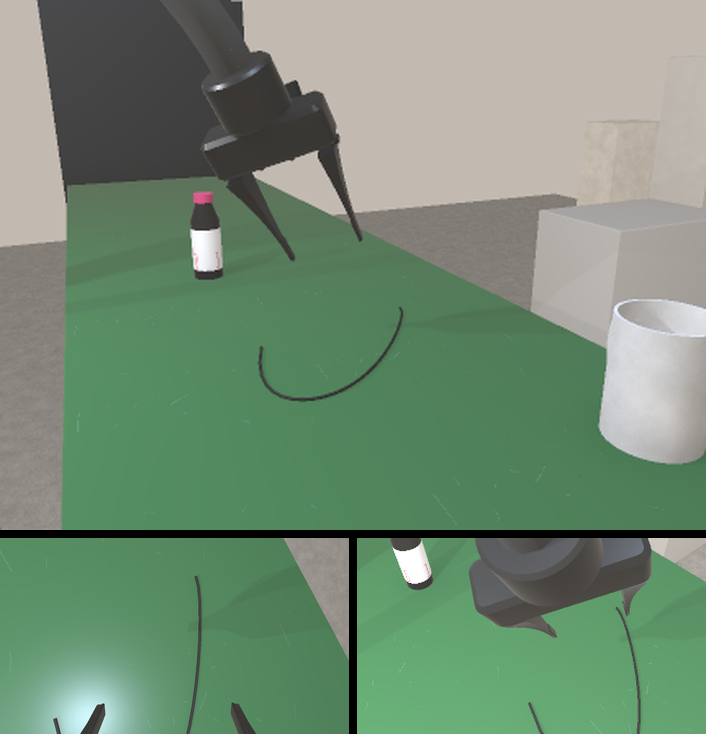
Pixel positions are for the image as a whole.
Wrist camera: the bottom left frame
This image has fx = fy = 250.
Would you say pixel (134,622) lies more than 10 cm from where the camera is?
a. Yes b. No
a. Yes
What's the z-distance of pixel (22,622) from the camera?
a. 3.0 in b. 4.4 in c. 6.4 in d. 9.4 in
d. 9.4 in
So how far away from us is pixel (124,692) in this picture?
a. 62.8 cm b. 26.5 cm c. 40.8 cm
b. 26.5 cm
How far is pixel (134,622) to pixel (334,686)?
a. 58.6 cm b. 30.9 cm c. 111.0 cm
b. 30.9 cm
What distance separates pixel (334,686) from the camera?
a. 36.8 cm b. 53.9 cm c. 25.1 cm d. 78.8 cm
a. 36.8 cm
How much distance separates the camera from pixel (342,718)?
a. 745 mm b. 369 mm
b. 369 mm
